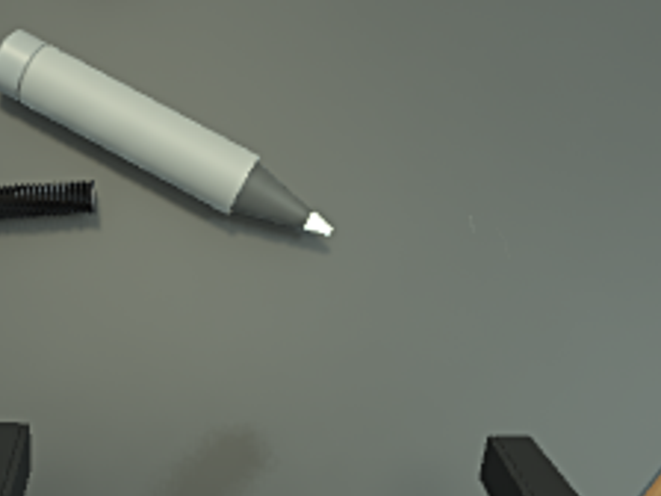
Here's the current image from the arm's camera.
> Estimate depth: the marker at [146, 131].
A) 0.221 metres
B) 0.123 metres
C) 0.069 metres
A
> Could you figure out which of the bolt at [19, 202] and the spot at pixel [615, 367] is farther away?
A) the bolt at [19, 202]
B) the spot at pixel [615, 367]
B
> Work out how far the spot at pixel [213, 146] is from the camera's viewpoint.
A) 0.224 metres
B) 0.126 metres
A
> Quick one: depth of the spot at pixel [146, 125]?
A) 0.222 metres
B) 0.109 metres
A
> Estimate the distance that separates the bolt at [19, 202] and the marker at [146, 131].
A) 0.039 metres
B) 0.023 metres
A
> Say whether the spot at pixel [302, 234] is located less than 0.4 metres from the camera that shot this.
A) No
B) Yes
B
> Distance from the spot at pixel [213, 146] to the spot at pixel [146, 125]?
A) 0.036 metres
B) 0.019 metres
B
